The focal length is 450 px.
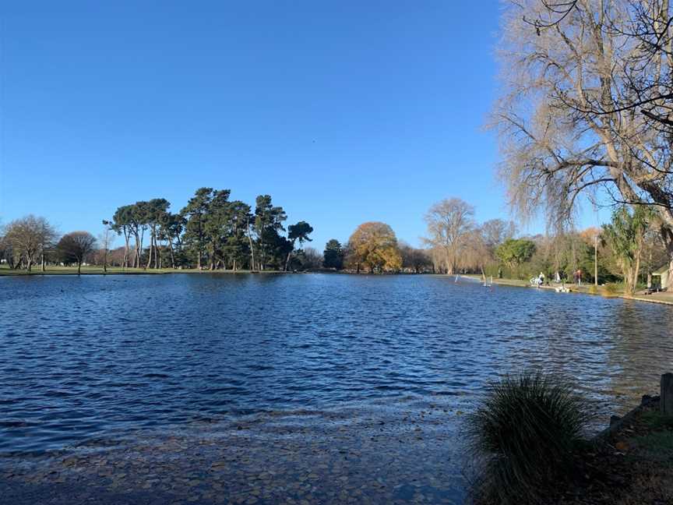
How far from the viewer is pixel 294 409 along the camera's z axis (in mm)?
7266

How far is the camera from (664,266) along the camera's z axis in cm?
3944

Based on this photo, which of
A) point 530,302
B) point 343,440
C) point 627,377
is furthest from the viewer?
point 530,302

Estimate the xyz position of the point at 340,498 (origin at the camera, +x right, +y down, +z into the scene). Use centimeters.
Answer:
(3, 229, 420)

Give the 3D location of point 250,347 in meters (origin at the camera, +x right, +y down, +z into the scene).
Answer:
(-2.47, 2.71, 12.92)

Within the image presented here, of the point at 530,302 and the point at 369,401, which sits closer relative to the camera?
the point at 369,401

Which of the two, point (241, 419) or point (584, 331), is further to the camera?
point (584, 331)

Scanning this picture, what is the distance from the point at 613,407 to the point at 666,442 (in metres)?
3.15

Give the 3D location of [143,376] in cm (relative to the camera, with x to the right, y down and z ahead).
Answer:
(-404, 259, 945)

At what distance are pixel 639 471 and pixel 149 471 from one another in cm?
471

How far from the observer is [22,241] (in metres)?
54.1

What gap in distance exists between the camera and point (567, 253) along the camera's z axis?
1380 centimetres

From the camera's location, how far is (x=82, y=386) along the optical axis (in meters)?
8.56

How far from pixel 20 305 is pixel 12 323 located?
23.4ft

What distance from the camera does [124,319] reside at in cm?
1861

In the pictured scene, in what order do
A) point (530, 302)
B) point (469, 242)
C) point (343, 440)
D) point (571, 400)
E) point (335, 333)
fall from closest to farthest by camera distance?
1. point (571, 400)
2. point (343, 440)
3. point (335, 333)
4. point (530, 302)
5. point (469, 242)

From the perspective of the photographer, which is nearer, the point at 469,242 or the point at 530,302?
the point at 530,302

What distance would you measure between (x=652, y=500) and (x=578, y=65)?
10580 mm

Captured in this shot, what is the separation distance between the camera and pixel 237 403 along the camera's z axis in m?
7.65

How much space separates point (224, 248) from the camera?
79438mm

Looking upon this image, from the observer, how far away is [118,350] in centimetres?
1220

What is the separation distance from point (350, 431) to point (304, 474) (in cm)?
155

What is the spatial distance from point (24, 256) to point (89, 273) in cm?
814
